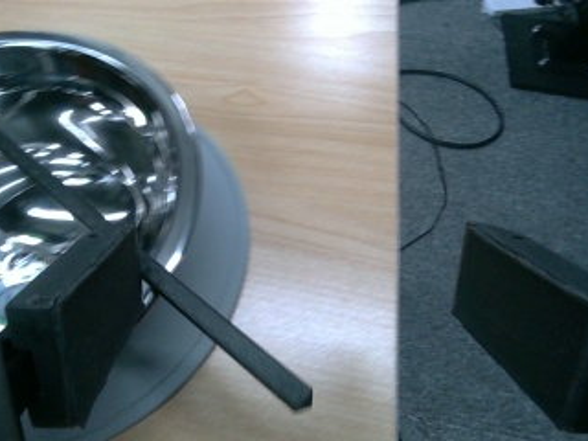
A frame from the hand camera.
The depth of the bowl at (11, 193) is 0.145 metres.
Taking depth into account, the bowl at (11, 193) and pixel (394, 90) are 0.185 metres apart.
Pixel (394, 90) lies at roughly 0.214 metres from the camera.
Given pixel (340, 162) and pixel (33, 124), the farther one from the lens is pixel (340, 162).
